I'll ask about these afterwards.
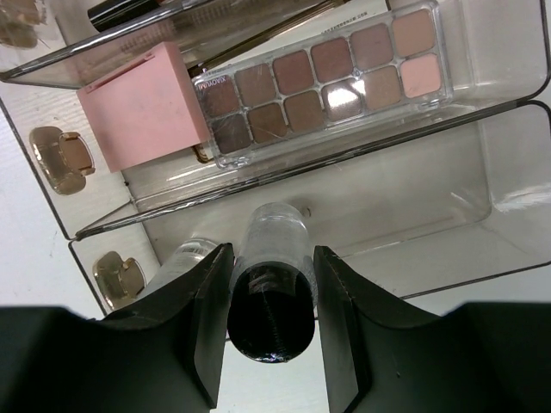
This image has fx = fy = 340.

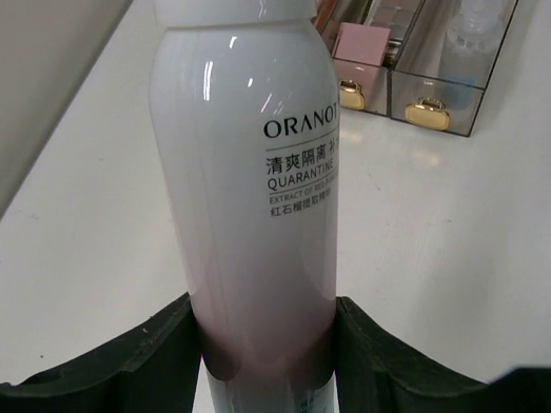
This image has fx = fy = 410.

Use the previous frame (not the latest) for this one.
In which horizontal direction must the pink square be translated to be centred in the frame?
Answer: right
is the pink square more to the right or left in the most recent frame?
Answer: right
